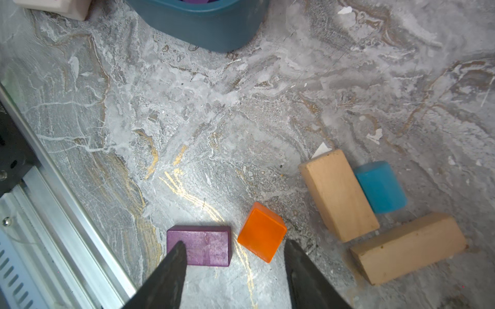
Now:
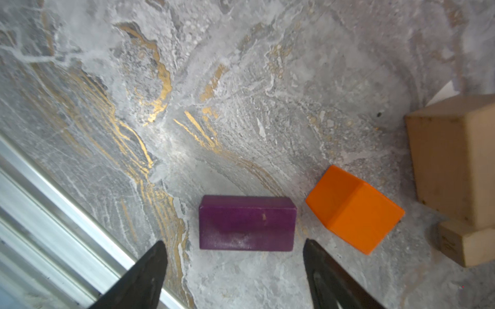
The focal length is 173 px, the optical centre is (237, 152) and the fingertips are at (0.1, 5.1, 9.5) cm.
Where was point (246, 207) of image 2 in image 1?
[195, 233]
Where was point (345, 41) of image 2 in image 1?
[251, 126]
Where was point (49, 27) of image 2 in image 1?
[103, 135]
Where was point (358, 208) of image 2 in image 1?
[255, 227]
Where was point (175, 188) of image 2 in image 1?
[157, 221]
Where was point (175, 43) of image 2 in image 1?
[161, 136]
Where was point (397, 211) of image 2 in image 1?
[280, 227]
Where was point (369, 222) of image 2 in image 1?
[264, 237]
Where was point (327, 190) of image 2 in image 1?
[247, 218]
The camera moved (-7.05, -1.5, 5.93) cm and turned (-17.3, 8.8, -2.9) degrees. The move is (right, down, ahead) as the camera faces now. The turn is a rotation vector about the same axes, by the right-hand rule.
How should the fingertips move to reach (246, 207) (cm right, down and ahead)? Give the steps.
In image 1: (195, 233)
Lens distortion: small
With the camera's turn undone = (195, 233) rotated by (17.3, -8.8, 2.9) degrees = (168, 175)
Parallax in x = 168 - 246 = -78 px
Pixels from centre = 168 - 237 = -69 px
Depth = (focal length * move right - pixels from centre * move ahead) / parallax = (173 * (-7.05) - (-69) * 5.93) / (-78) = (-1219.65 - (-409.17)) / (-78) = -810.48 / (-78) = 10.4 cm
Right of the camera: about 0.6 cm
Down from the camera: about 3.1 cm
From the fingertips = (right, down, depth) - fingertips = (0.6, 3.1, 10.4) - (0.1, 5.1, 9.5) = (0.5, -2.0, 0.9) cm
Would closing now pinch that exact spot? no
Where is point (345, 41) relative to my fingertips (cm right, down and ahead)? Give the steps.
In image 1: (251, 126)
Lens distortion: small
With the camera's turn undone = (251, 126) rotated by (17.3, -8.8, 2.9) degrees = (227, 68)
Parallax in x = 227 - 345 = -118 px
Pixels from centre = 227 - 237 = -10 px
Depth = (focal length * move right - pixels from centre * move ahead) / parallax = (173 * (-7.05) - (-10) * 5.93) / (-118) = (-1219.65 - (-59.3)) / (-118) = -1160.35 / (-118) = 9.8 cm
Right of the camera: about 6.2 cm
Down from the camera: about -5.9 cm
From the fingertips = (right, down, depth) - fingertips = (6.2, -5.9, 9.8) - (0.1, 5.1, 9.5) = (6.1, -11.0, 0.3) cm
Would closing now pinch that exact spot? no
